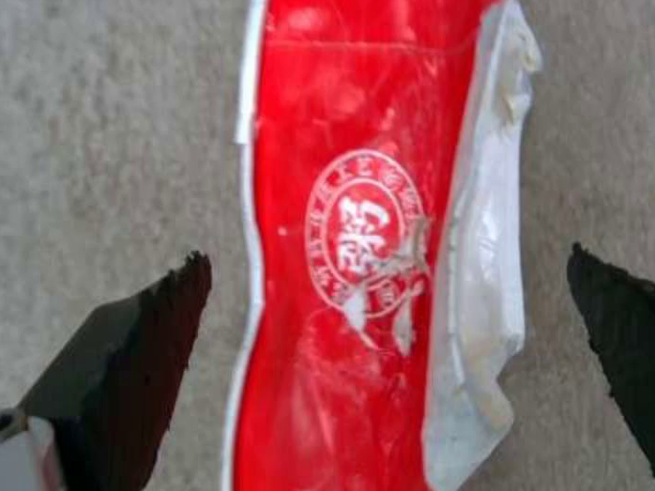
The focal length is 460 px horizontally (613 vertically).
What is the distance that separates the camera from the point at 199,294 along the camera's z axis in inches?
4.83

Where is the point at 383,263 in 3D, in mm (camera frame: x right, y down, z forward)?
(18, 5, 148)

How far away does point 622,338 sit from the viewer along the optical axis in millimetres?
100

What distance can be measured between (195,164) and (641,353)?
0.531ft

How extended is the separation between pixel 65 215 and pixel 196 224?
0.188 feet

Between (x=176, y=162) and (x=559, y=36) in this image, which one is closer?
(x=559, y=36)

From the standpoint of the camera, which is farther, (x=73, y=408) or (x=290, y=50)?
(x=290, y=50)

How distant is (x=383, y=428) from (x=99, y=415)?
92mm

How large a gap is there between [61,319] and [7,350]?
0.085 feet

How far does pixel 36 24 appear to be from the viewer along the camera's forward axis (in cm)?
19.9

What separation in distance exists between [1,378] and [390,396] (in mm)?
170

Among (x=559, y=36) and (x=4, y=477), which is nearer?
(x=4, y=477)

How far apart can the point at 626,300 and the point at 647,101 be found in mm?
68

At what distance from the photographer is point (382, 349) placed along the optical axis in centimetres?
14.8

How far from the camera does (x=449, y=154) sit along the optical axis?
0.144 m

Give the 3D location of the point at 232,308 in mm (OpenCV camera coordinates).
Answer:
(-38, 19, 188)

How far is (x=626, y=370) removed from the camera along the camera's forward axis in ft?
0.325

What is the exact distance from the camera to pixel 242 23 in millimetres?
188

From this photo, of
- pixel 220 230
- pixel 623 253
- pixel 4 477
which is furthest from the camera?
pixel 220 230

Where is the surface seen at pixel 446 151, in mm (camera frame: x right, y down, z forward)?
(38, -22, 144)

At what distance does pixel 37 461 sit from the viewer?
0.065 m

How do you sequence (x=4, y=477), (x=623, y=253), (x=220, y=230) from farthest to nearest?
1. (x=220, y=230)
2. (x=623, y=253)
3. (x=4, y=477)

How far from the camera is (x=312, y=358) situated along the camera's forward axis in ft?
0.506
